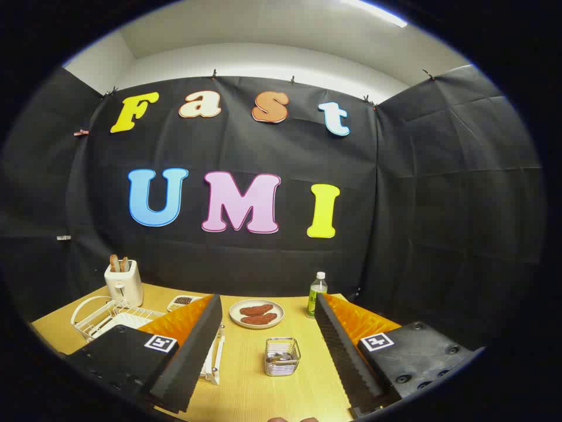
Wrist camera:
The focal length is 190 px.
Q1. How far off is the white toaster located at x=123, y=282 from whoever took this picture?
A: 86.0 centimeters
B: 122.3 centimeters
C: 42.5 centimeters
D: 60.4 centimeters
A1. C

Q2. What's the depth to pixel x=140, y=218?
A: 68.6 centimeters
B: 115.4 centimeters
A2. A

Q3. Range to pixel x=153, y=239?
A: 42.5 centimeters
B: 69.9 centimeters
C: 25.9 centimeters
D: 114.8 centimeters
A3. B

Q4. Pixel x=345, y=282: more than 53 centimeters from the lens or not?
A: No
B: Yes
A4. B

Q5. Length of the straight line joining the white toaster located at x=123, y=282 and pixel x=345, y=282?
A: 103.6 centimeters
B: 493.5 centimeters
C: 1076.9 centimeters
D: 226.1 centimeters
A5. A

Q6. How far apart are pixel x=301, y=341 and pixel x=153, y=239 in real space, point to point?
A: 74.5 centimeters
B: 104.5 centimeters
C: 37.9 centimeters
D: 53.1 centimeters
A6. A

Q7. What distance is there between pixel x=140, y=218 and pixel x=360, y=238?
A: 53.2 centimeters
B: 111.3 centimeters
C: 25.4 centimeters
A7. B

